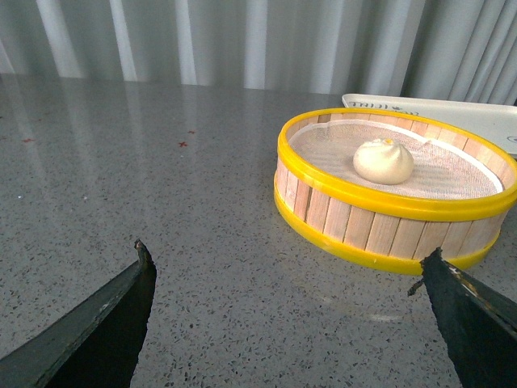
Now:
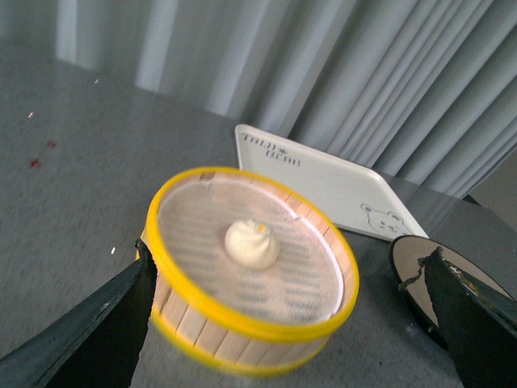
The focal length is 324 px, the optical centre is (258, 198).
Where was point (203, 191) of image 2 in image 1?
[323, 133]
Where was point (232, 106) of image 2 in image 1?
[334, 83]
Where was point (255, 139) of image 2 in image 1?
[365, 104]
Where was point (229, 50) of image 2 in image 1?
[322, 27]
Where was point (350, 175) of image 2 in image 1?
[484, 116]
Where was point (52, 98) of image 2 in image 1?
[185, 106]
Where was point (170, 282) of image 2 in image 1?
[309, 180]
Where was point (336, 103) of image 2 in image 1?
[448, 43]
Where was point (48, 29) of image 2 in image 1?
[173, 62]
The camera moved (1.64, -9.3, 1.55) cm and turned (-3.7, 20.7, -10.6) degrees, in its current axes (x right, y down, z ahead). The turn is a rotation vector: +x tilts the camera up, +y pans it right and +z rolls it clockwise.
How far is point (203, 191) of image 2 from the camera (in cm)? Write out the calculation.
Match in image 1: (323, 133)
Lens distortion: small
Corrected for the turn = (323, 133) rotated by (3.7, -20.7, 10.6) degrees = (218, 114)
Parallax in y = 114 - 191 = -77 px
Pixels from centre = 114 - 198 = -84 px
Depth = (focal length * move down - pixels from centre * move ahead) / parallax = (324 * (-9.3) - (-84) * 1.55) / (-77) = (-3013.2 - (-130.2)) / (-77) = -2883 / (-77) = 37.4 cm
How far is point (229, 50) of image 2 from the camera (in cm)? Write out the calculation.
Match in image 1: (322, 27)
Lens distortion: small
Corrected for the turn = (322, 27) rotated by (3.7, -20.7, 10.6) degrees = (237, 8)
Parallax in y = 8 - 50 = -42 px
Pixels from centre = 8 - 198 = -190 px
Depth = (focal length * move down - pixels from centre * move ahead) / parallax = (324 * (-9.3) - (-190) * 1.55) / (-42) = (-3013.2 - (-294.5)) / (-42) = -2718.7 / (-42) = 64.7 cm
